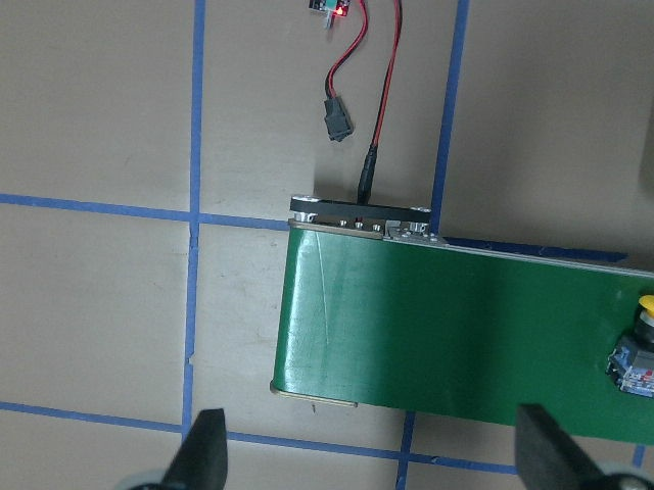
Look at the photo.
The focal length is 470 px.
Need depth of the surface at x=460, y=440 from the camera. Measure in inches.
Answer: about 19.8 in
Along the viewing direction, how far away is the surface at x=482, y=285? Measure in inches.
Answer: about 15.5 in
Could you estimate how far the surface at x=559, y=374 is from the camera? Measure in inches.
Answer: about 15.8 in
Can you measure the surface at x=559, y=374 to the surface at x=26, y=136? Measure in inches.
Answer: about 21.7 in
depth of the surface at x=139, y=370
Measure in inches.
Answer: about 20.3 in
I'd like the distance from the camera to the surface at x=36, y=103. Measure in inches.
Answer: about 18.4 in
